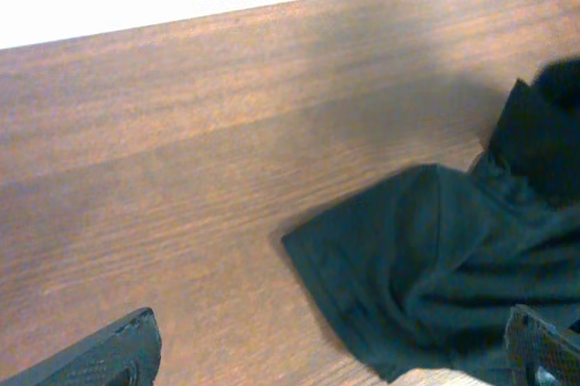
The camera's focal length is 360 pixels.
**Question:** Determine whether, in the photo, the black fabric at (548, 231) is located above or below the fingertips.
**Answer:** above

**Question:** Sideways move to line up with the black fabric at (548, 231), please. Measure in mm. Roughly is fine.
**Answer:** right by 210 millimeters

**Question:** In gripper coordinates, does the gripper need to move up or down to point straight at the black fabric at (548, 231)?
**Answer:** down

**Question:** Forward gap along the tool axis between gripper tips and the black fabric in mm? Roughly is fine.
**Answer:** 231 millimeters

